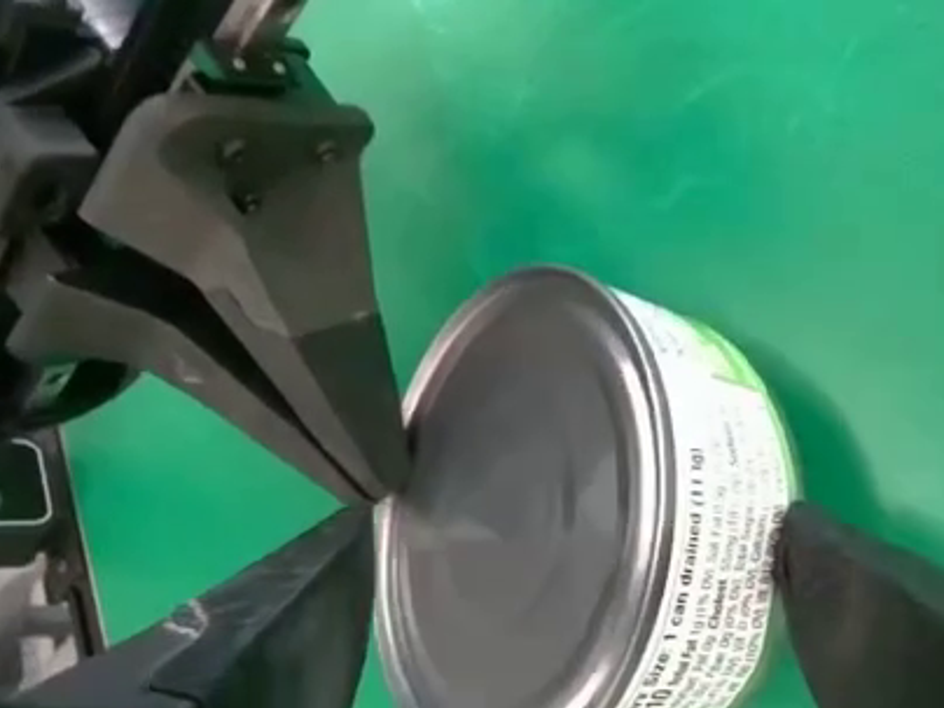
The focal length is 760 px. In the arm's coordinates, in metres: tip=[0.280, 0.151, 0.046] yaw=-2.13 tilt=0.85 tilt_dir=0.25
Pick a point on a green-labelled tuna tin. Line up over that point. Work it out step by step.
Green-labelled tuna tin: pixel (578, 526)
Spot straight below the gripper: (595, 544)
Error right in the image ≈ -0.004 m
Error up in the image ≈ 0.002 m
Image right, in the arm's axes = (cos(yaw), sin(yaw)) = (cos(-2.13), sin(-2.13)) = (-0.531, -0.848)
Image up, in the arm's axes = (-sin(yaw), cos(yaw)) = (0.848, -0.531)
Move = error right · image right + error up · image up = -0.004 · (-0.531, -0.848) + 0.002 · (0.848, -0.531) = (0.004, 0.002) m
New position = tip + move = (0.280, 0.151) + (0.004, 0.002) = (0.284, 0.153) m
Distance to move = √(0.004² + 0.002²) = 0.004 m
Lined up to begin with (within 0.02 m)? 0.004 < 0.02, so yes
